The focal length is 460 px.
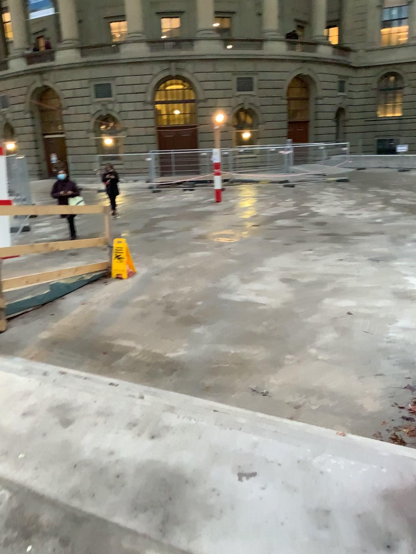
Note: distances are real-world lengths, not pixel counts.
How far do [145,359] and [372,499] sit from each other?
3246mm

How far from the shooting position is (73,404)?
2469mm

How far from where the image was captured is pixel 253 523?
1641 millimetres

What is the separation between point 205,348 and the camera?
16.0 ft

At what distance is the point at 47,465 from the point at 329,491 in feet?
3.89

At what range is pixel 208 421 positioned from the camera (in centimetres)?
231

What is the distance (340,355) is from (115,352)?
2.32 metres

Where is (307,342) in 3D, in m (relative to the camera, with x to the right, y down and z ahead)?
(1.08, 0.76, 4.91)

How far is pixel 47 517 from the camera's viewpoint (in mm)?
1719

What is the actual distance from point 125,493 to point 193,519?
0.30 meters

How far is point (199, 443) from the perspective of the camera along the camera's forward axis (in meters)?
2.08

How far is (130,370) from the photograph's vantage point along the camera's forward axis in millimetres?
4496

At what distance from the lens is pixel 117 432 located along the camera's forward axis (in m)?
2.22

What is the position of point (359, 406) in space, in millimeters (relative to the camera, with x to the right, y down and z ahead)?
(1238, 1104, 3729)

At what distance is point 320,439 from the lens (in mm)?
2254

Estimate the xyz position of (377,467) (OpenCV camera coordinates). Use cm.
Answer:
(70, 81, 189)

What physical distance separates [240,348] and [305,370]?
0.78 meters
